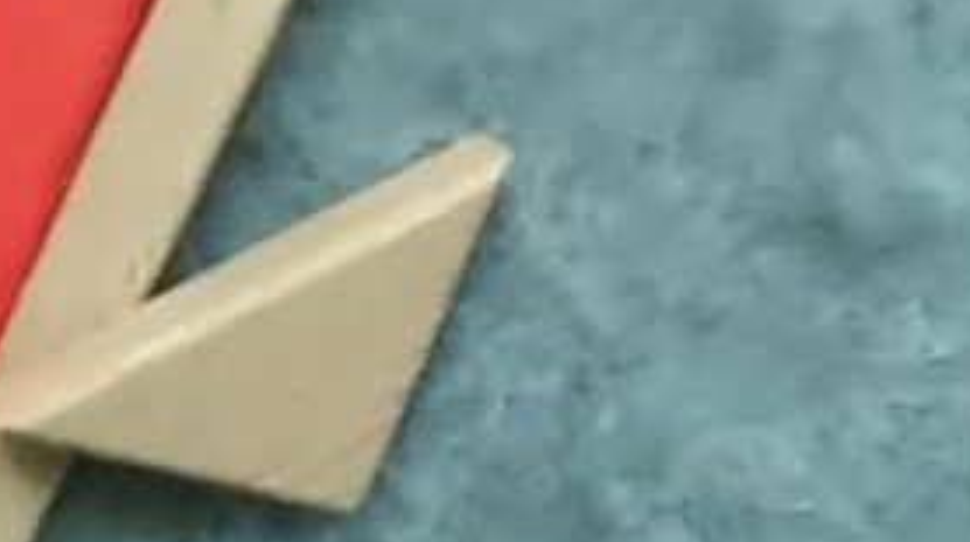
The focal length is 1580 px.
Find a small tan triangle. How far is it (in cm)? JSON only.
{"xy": [264, 375], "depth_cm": 13.0}
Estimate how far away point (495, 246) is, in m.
0.14
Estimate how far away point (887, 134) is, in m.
0.14
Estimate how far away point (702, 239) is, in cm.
13.8
